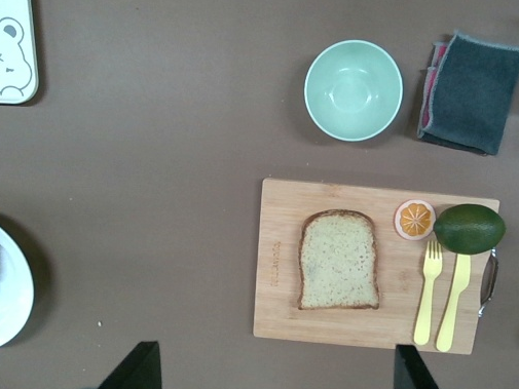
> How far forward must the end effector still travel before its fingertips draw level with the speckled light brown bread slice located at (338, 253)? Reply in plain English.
Still 40.0 cm.
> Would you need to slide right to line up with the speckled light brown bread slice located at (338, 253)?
Yes
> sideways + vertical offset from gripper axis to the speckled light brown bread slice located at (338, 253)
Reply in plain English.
The gripper should go 5.8 cm to the right and 5.0 cm down.
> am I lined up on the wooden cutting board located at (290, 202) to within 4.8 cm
Yes
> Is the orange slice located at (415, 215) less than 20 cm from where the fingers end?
No
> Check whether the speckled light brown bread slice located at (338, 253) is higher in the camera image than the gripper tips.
Yes.
